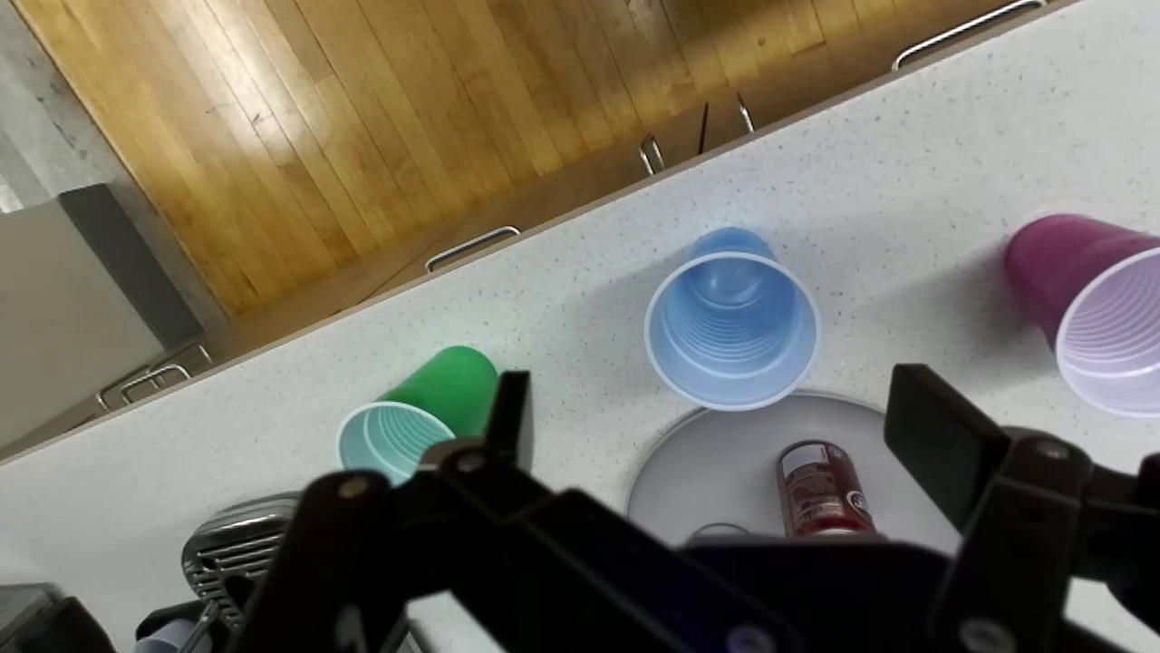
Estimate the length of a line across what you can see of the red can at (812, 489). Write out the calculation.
Actual size ≈ 5.2 cm
Endpoints: (781, 494), (859, 483)
Apparent size = √((859 - 781)² + (494 - 483)²) = 79 px
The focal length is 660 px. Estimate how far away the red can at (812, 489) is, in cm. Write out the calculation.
Distance = focal length × actual size / apparent size = 660 × 5.2 / 79 = 43.4 cm
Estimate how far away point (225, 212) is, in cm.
151.9
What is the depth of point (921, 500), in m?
0.499
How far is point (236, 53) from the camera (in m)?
1.357
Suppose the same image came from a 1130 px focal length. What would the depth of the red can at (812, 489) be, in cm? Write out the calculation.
Distance = focal length × actual size / apparent size = 1130 × 5.2 / 79 = 74.4 cm
